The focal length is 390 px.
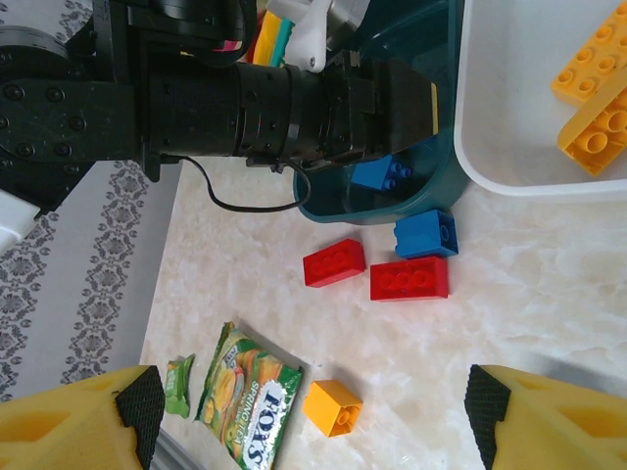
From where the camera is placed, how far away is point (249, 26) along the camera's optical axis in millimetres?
191

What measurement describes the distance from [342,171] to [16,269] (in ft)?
1.826

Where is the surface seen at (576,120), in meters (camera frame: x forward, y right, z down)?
(0.241, 0.166, -0.075)

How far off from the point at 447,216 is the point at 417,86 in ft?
0.371

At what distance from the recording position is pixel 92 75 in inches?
6.73

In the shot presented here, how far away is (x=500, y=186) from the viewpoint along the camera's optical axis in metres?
0.238

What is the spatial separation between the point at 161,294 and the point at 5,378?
26.1 centimetres

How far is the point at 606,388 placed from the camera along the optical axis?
0.759ft

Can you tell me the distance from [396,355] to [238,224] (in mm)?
310

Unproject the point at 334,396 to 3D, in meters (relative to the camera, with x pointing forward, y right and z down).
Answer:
(0.340, 0.018, 0.139)

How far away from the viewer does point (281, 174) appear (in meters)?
0.510

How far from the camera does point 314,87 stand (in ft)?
0.770

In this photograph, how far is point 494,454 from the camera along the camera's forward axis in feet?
0.267

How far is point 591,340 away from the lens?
0.241m

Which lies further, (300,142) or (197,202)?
(197,202)

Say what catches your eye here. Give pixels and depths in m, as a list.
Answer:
- white tub (490, 109): 0.285 m

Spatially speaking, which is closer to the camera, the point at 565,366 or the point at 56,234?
the point at 565,366

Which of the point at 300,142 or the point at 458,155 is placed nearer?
the point at 300,142
